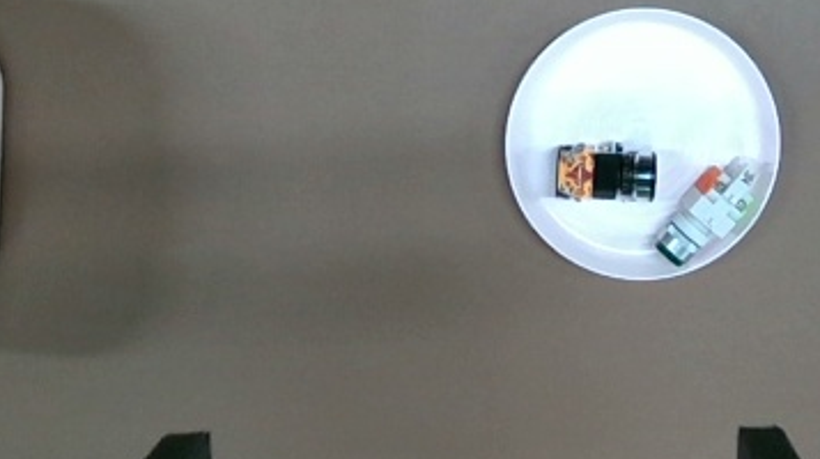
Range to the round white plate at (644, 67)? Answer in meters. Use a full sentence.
The range from the camera to the round white plate at (644, 67) is 0.608 m.

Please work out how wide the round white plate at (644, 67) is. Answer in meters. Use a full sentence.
In reality, the round white plate at (644, 67) is 0.186 m wide.

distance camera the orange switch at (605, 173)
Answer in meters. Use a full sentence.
The camera is separated from the orange switch at (605, 173) by 0.590 m.

